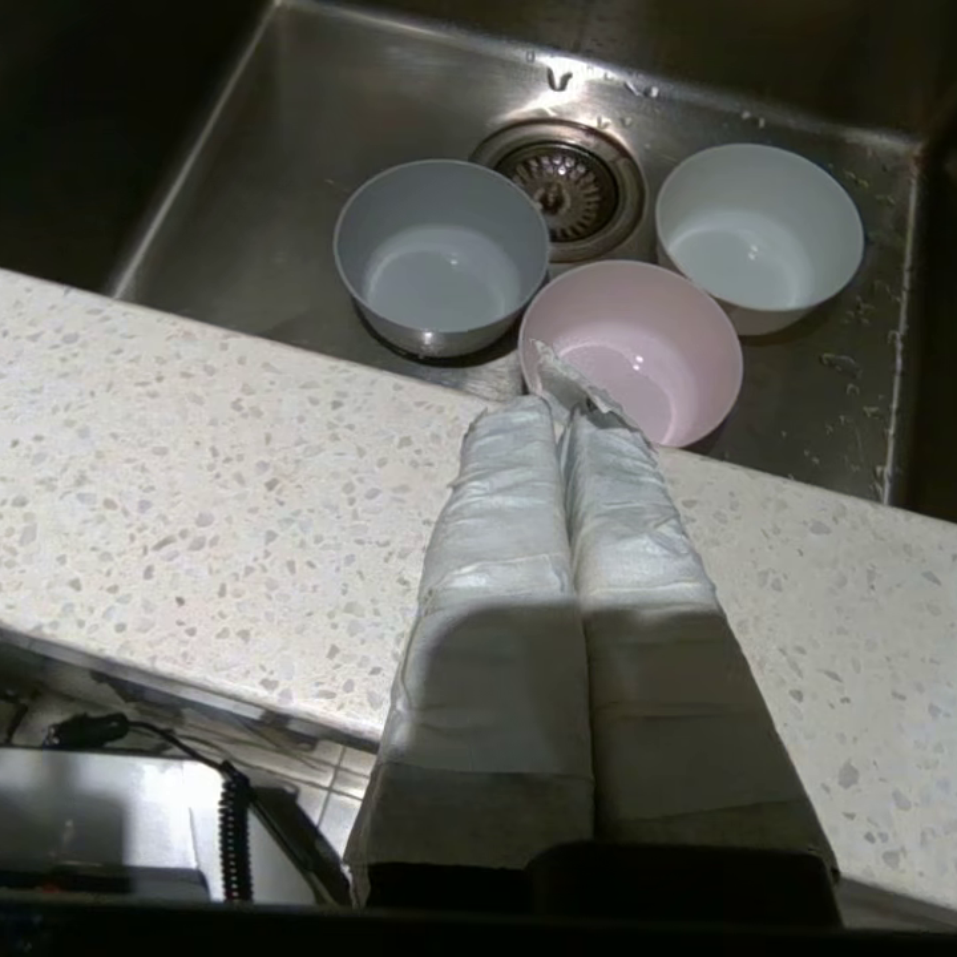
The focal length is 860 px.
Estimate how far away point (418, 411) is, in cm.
23.6
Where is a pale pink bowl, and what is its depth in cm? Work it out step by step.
Pixel: (636, 327)
Edge pixels: (531, 302), (739, 388)
Size in pixels = sqrt((739 - 531)^2 + (388 - 302)^2) = 225 px
Actual size ≈ 12.1 cm
Depth = focal length * actual size / size in pixels = 860 * 12.1 / 225 = 46.2 cm
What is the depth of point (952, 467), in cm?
42.9
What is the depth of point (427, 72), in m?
0.576
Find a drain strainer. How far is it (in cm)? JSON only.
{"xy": [558, 161], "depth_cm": 55.2}
